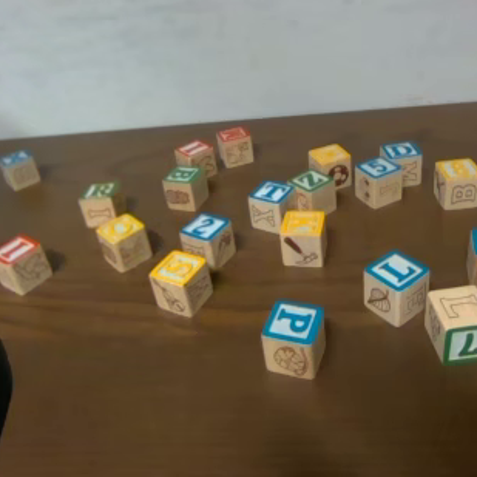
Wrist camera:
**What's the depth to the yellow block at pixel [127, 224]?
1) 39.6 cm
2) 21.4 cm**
1)

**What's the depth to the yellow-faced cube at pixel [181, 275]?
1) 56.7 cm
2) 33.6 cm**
2)

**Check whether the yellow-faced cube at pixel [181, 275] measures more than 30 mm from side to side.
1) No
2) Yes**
2)

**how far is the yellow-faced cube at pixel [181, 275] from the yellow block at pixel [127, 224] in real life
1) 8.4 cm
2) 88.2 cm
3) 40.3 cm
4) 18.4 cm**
1)

